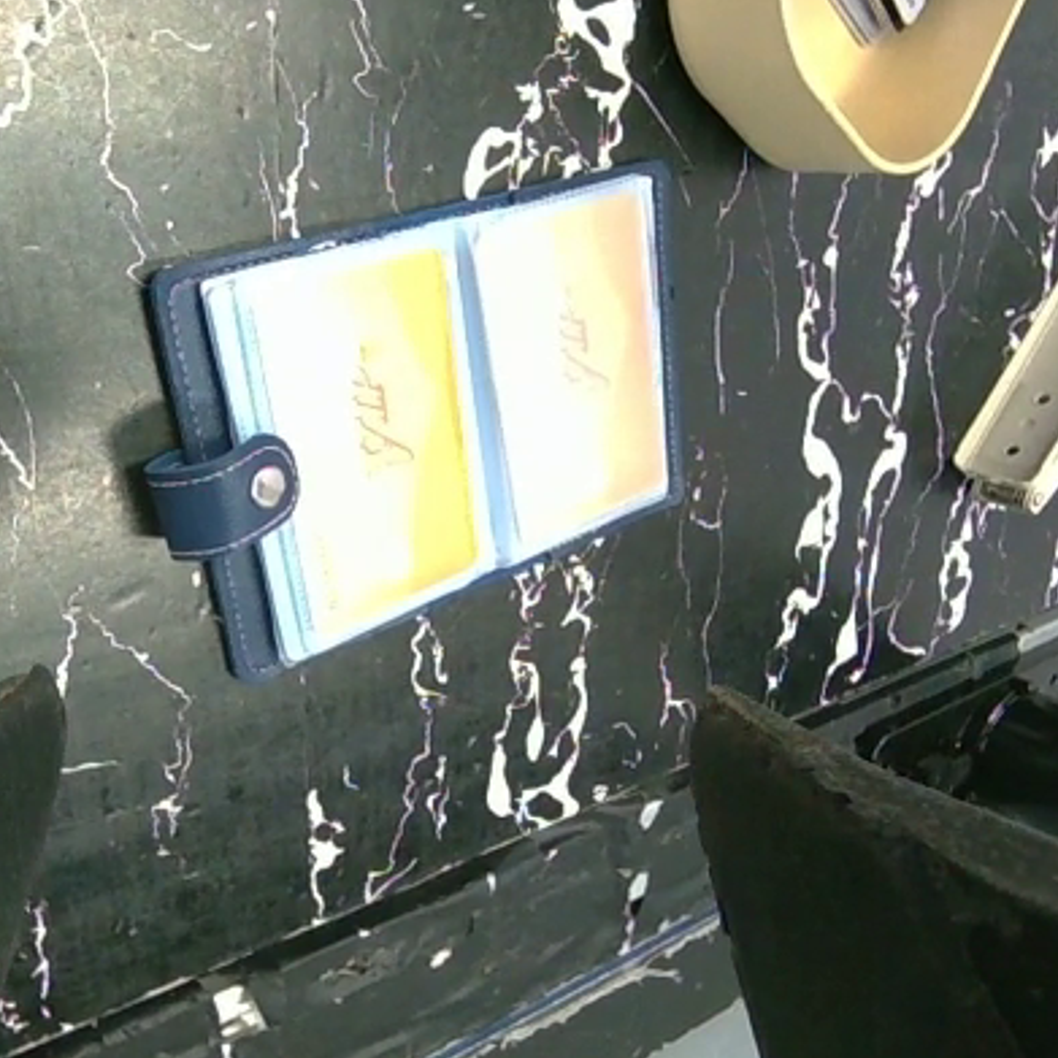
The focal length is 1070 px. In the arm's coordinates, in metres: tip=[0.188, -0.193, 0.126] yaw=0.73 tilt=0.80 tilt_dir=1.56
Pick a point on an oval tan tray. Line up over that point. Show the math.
Oval tan tray: pixel (815, 98)
Spot straight below the gripper: (92, 522)
Error right in the picture ≈ 0.181 m
Error up in the picture ≈ 0.094 m
Picture right, in the arm's axes = (cos(yaw), sin(yaw)) = (cos(0.73), sin(0.73)) = (0.745, 0.667)
Picture up, in the arm's axes = (-sin(yaw), cos(yaw)) = (-0.667, 0.745)
Move = error right * picture right + error up * picture up = 0.181 * (0.745, 0.667) + 0.094 * (-0.667, 0.745) = (0.072, 0.191) m
Target = tip + move = (0.188, -0.193) + (0.072, 0.191) = (0.260, -0.002) m
Distance to move = sqrt(0.072^2 + 0.191^2) = 0.204 m
Already lined up (within 0.02 m)? 0.204 >= 0.02, so no
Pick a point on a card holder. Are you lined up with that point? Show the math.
Card holder: pixel (423, 401)
Spot straight below the gripper: (92, 522)
Error right in the picture ≈ 0.082 m
Error up in the picture ≈ 0.022 m
Picture right, in the arm's axes = (cos(yaw), sin(yaw)) = (cos(0.73), sin(0.73)) = (0.745, 0.667)
Picture up, in the arm's axes = (-sin(yaw), cos(yaw)) = (-0.667, 0.745)
Move = error right * picture right + error up * picture up = 0.082 * (0.745, 0.667) + 0.022 * (-0.667, 0.745) = (0.046, 0.071) m
Target = tip + move = (0.188, -0.193) + (0.046, 0.071) = (0.234, -0.122) m
Distance to move = sqrt(0.046^2 + 0.071^2) = 0.085 m
Lined up (within 0.02 m)? 0.085 >= 0.02, so no
